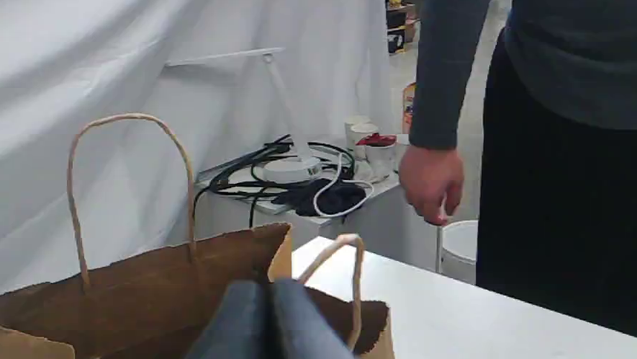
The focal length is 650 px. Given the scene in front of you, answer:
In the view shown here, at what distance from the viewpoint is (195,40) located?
1542 mm

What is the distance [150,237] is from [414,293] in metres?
0.84

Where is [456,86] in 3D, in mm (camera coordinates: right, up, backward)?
(185, 126, -898)

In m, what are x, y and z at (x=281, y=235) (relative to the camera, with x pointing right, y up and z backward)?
(-0.026, -0.039, -0.454)

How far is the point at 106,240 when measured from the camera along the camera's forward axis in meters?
1.42

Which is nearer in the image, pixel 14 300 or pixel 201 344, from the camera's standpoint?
pixel 201 344

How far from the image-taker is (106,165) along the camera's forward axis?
54.25 inches

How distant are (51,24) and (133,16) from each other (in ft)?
0.67

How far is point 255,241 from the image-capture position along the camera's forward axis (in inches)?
17.78

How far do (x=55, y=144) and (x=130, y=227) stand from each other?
28.8cm

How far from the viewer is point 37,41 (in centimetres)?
117.2

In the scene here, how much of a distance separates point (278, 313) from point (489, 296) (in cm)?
79.5

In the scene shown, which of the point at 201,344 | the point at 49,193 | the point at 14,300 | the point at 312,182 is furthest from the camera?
the point at 312,182

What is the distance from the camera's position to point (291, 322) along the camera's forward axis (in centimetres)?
9.8

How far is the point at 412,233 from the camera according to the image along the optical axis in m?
1.77

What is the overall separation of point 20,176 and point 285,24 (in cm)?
83.8

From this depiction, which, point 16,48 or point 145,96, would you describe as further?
point 145,96

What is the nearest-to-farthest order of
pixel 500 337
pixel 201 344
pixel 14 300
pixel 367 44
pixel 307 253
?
pixel 201 344, pixel 14 300, pixel 500 337, pixel 307 253, pixel 367 44

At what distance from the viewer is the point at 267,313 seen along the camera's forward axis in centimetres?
10.1

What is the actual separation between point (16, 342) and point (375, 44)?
5.752ft

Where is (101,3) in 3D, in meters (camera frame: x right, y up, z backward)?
(-0.433, 0.353, -1.264)

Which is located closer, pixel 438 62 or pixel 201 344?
pixel 201 344

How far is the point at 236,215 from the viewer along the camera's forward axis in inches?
62.65
